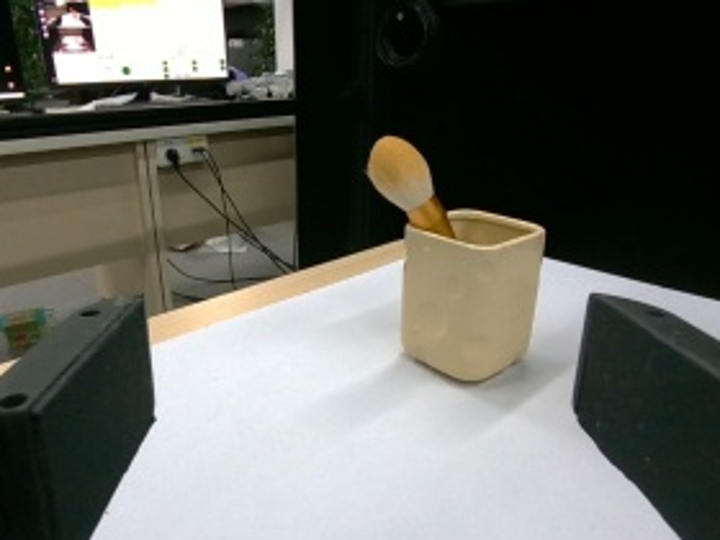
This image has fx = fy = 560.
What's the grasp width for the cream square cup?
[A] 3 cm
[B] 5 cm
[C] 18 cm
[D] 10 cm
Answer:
[D] 10 cm
